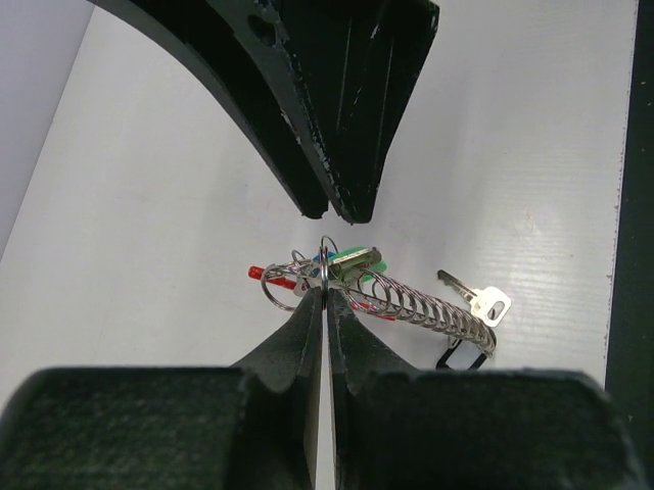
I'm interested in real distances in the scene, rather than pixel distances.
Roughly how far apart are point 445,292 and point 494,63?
18.3 centimetres

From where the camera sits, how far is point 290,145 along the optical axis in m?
0.16

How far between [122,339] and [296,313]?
1.173ft

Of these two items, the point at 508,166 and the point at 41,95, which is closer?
the point at 508,166

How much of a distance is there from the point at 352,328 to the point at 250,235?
0.907ft

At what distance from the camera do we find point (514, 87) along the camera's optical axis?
0.30m

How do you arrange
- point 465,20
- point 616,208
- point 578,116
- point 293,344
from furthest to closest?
1. point 465,20
2. point 578,116
3. point 616,208
4. point 293,344

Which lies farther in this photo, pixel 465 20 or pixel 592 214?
pixel 465 20

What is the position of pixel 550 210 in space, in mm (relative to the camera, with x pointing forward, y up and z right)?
(265, 27, 147)

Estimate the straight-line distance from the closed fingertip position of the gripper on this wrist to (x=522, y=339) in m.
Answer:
0.17

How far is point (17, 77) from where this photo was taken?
0.54 meters

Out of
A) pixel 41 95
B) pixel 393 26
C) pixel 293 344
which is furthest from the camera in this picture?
pixel 41 95

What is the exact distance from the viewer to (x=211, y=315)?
36.3 cm

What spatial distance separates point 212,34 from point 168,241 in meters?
0.31

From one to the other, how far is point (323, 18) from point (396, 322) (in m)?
0.22

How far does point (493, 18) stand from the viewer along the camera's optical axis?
1.042ft

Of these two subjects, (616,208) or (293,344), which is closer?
(293,344)

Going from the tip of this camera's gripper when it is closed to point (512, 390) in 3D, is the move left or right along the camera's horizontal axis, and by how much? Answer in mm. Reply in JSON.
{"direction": "right", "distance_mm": 17}

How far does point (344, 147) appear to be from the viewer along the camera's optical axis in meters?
0.14

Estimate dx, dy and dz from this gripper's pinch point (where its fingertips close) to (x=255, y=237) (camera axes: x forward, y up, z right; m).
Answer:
(0.215, 0.030, -0.065)

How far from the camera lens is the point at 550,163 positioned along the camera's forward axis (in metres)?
0.27

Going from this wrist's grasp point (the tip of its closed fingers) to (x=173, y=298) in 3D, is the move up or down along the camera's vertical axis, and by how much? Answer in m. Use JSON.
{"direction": "down", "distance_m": 0.029}

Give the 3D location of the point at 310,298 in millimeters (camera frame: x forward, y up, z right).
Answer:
(132, -16, -6)

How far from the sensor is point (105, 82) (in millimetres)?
544

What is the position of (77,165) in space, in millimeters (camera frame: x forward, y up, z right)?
(522, 113, -332)

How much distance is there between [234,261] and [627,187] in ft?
1.00

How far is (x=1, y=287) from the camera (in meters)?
0.52
